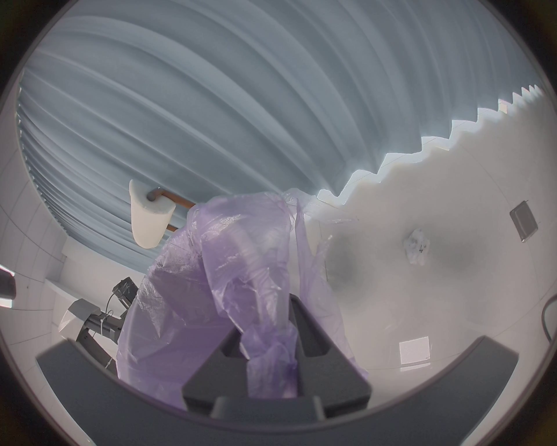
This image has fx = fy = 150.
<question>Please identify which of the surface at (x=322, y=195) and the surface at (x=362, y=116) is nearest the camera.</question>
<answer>The surface at (x=362, y=116) is nearer the lens.</answer>
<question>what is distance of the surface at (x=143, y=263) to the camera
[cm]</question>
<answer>Approximately 156.6 cm.</answer>
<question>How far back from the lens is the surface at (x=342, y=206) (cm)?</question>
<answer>Roughly 71.0 cm.</answer>
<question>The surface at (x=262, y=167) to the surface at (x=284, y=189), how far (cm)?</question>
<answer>The distance is about 15.2 cm.</answer>
